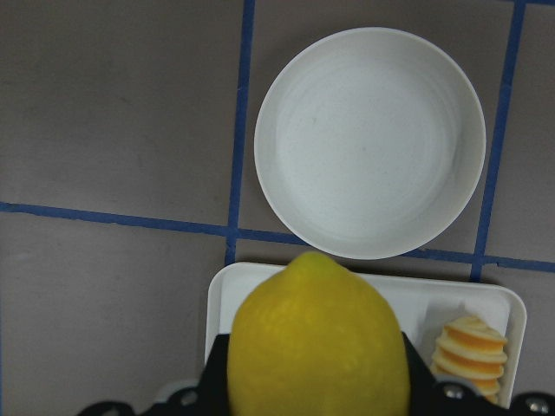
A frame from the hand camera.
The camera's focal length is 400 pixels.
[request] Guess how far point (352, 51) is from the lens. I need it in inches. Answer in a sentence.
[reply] Its depth is about 13.7 inches.
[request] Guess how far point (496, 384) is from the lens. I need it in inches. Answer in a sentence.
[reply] Its depth is about 14.7 inches.
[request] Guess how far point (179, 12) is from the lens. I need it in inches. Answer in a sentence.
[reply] Its depth is about 14.2 inches.
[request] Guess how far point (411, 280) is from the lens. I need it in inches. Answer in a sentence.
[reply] Its depth is about 15.1 inches.
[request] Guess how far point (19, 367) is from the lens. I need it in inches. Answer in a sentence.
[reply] Its depth is about 16.7 inches.
